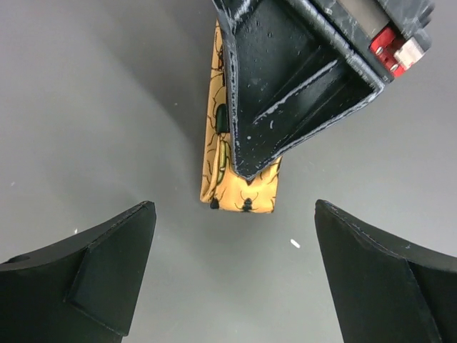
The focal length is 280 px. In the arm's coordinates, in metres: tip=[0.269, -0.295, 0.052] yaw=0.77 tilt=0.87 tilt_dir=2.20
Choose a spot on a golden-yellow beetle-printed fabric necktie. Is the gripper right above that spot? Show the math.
Golden-yellow beetle-printed fabric necktie: pixel (226, 191)
Spot straight below the gripper: (228, 202)
Offset right in the image ≈ -0.002 m
Offset up in the image ≈ 0.008 m
Image right, in the arm's axes = (cos(yaw), sin(yaw)) = (cos(0.77), sin(0.77)) = (0.718, 0.696)
Image up, in the arm's axes = (-sin(yaw), cos(yaw)) = (-0.696, 0.718)
Move = offset right × image right + offset up × image up = -0.002 × (0.718, 0.696) + 0.008 × (-0.696, 0.718) = (-0.007, 0.004) m
Goal = tip + move = (0.269, -0.295) + (-0.007, 0.004) = (0.262, -0.291) m
Length of the move = √((-0.007)² + 0.004²) = 0.008 m
Lined up (within 0.02 m)? 0.008 < 0.02, so yes
